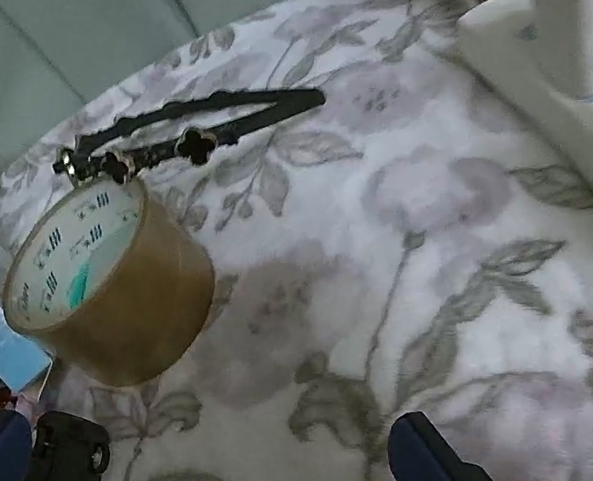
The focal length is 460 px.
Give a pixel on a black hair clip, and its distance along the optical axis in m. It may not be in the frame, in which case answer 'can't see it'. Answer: [191, 140], 0.18 m
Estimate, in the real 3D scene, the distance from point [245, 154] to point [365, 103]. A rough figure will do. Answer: 0.07 m
